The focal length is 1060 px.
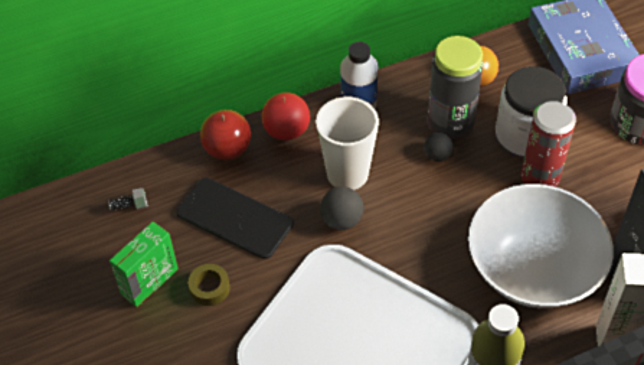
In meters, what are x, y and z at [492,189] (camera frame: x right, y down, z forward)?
(0.230, 0.010, 1.422)

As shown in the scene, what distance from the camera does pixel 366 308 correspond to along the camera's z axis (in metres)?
1.317

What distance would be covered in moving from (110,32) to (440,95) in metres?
0.645

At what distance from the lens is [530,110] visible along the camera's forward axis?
4.491 feet

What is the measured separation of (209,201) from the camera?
4.632 ft

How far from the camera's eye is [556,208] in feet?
4.465

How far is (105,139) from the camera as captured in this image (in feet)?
6.454

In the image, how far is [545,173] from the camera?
137.9 centimetres

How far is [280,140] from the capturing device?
1.481 m

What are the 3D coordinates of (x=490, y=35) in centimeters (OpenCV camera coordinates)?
(25.6, -22.3, 159.2)

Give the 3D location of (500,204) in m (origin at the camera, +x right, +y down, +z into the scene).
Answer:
(0.230, 0.028, 1.355)

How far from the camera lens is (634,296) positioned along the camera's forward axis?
116.6cm

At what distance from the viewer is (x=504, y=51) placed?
61.89 inches
